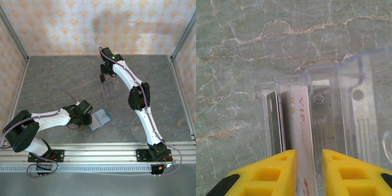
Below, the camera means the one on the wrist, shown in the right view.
**what sideways move puts the gripper in line with the dark card @ (273, 118)? Spell it out.**
Left thirty-eight millimetres.

**The dark card @ (273, 118) — depth? Spell it out.**
One hundred seventy-one millimetres.

